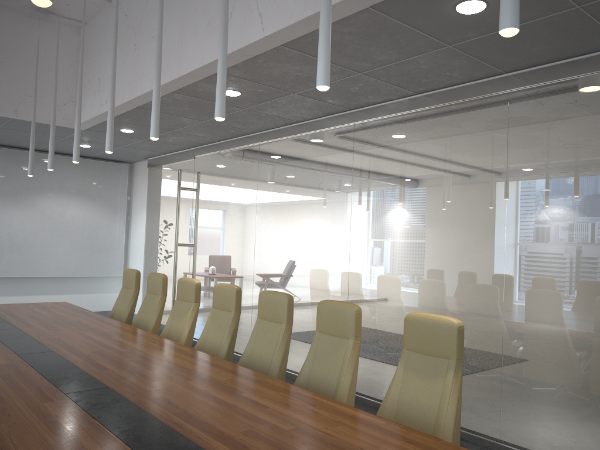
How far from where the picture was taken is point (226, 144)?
28.2 ft

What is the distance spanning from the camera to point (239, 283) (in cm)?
814

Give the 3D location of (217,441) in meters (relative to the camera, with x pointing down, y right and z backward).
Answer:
(1.01, -0.39, -2.43)

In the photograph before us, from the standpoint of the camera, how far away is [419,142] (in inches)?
222

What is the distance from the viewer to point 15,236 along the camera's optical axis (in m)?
10.1

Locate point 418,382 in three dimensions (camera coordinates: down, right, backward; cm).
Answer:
(102, 77, -337)

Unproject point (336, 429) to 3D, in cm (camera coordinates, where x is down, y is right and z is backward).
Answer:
(104, 18, -265)

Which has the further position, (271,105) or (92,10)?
(92,10)

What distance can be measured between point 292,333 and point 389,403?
371 cm

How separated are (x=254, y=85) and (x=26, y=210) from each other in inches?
269

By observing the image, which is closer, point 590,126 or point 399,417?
point 399,417

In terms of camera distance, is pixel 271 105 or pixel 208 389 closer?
pixel 208 389

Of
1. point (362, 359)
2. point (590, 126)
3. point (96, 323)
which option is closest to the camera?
point (590, 126)

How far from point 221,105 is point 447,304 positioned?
3.16m

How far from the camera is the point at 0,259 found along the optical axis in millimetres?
9903

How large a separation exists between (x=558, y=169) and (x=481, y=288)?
1.29 metres

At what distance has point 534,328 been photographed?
15.0 ft

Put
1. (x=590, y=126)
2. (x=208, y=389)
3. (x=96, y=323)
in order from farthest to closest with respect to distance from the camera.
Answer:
(x=96, y=323) > (x=590, y=126) > (x=208, y=389)

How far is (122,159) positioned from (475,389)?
8.77 metres

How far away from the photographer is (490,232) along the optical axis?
16.2 ft

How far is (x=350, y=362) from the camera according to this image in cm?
377

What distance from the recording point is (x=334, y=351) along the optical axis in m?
3.90

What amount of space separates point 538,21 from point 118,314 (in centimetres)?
588
